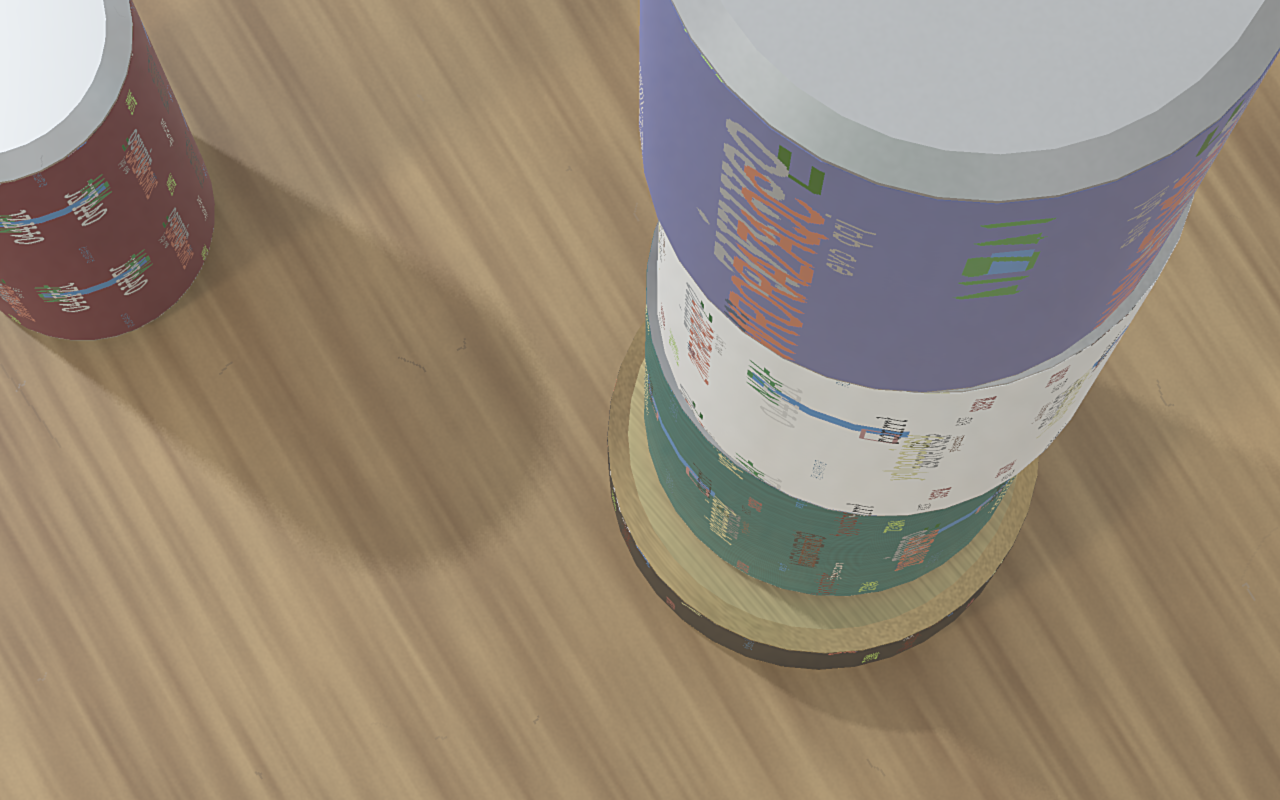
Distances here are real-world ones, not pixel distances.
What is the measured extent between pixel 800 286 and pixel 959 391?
5.7cm

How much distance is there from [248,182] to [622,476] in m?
0.109

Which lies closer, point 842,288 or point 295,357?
point 842,288

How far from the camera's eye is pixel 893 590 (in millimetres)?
704

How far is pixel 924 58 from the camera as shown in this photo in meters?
0.381

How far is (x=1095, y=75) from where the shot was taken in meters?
0.381

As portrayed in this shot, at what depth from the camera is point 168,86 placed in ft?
2.234

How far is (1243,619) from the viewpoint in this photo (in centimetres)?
73.8

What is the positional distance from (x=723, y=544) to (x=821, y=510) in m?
0.078

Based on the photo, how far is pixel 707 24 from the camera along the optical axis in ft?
1.261

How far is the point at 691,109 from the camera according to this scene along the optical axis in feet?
1.347

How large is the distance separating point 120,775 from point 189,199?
0.386 feet

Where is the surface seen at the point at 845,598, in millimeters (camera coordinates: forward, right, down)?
(703, 40, 38)

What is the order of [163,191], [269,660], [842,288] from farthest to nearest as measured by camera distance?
[269,660]
[163,191]
[842,288]

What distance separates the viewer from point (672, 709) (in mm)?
734

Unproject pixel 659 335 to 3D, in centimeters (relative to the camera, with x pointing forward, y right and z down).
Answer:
(60.4, 0.3, -1.1)

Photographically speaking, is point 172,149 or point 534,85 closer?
point 172,149

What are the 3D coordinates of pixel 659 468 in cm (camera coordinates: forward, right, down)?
(69.0, 0.4, 1.3)

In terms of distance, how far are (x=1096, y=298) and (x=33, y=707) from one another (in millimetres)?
341

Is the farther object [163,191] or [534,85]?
[534,85]

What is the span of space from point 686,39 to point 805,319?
0.244 feet

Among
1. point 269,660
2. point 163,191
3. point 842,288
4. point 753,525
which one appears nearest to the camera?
point 842,288

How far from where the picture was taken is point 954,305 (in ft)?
1.414
